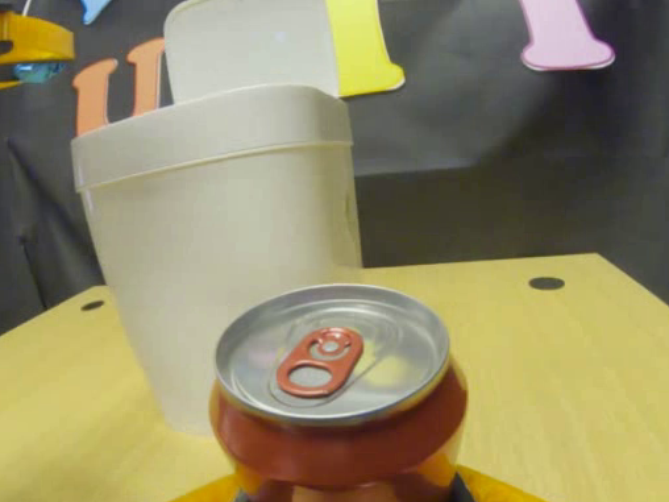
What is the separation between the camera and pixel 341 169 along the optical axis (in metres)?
0.356

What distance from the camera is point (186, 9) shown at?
397 millimetres

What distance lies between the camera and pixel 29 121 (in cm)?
92.1

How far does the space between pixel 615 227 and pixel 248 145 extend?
26.25 inches

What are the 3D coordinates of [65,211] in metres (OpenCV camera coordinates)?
(-0.723, -0.138, 0.957)

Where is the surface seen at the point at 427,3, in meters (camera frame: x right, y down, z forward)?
(0.157, -0.519, 0.628)

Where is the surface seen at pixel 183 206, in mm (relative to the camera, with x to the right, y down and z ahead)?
(-101, -35, 268)

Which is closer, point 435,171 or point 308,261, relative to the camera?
point 308,261

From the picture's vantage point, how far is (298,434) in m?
0.077

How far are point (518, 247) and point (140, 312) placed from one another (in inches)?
24.84

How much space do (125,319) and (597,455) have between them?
381mm

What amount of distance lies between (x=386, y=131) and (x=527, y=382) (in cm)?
54.1

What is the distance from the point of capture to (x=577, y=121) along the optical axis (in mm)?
594

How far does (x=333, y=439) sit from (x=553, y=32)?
0.765 m

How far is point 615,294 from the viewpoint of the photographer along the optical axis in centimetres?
48.3

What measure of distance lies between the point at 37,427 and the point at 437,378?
48.3 cm

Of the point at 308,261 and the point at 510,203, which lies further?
the point at 510,203

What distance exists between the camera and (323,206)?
11.34 inches

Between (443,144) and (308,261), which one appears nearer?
(308,261)

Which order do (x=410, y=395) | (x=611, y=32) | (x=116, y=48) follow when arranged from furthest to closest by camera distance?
(x=116, y=48) → (x=611, y=32) → (x=410, y=395)

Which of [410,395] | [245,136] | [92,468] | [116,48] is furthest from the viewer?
[116,48]

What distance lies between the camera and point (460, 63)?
639mm

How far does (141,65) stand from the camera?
32.53 inches
